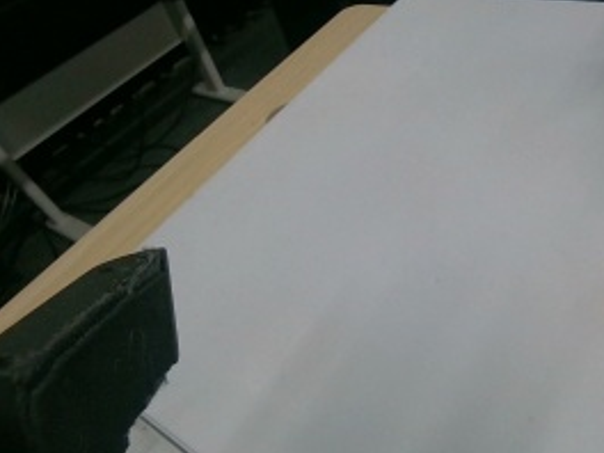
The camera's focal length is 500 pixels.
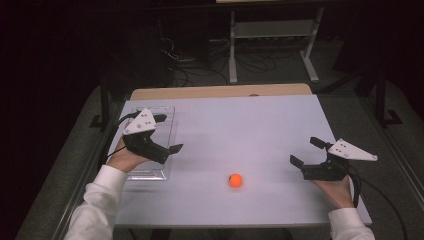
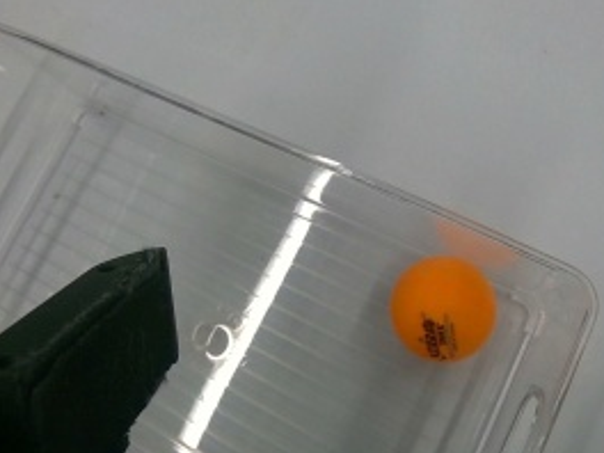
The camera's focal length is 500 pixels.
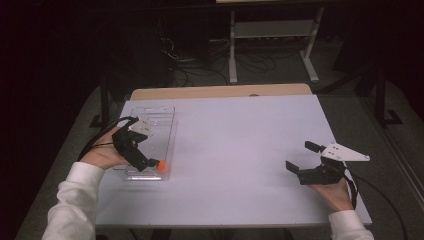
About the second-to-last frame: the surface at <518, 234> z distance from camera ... 21.0 cm
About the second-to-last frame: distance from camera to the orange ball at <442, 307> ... 17.0 cm
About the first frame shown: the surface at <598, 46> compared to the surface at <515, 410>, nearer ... The surface at <515, 410>
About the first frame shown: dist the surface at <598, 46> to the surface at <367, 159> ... 25.5 cm
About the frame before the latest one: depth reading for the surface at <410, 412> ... 20.7 cm
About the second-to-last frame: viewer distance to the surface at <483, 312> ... 17.1 cm
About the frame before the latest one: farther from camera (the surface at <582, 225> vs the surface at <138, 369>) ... The surface at <582, 225>
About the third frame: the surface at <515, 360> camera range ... 19.9 cm
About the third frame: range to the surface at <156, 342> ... 8.4 cm
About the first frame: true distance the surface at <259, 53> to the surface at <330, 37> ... 174.3 cm
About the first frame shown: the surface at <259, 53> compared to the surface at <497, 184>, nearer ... The surface at <497, 184>
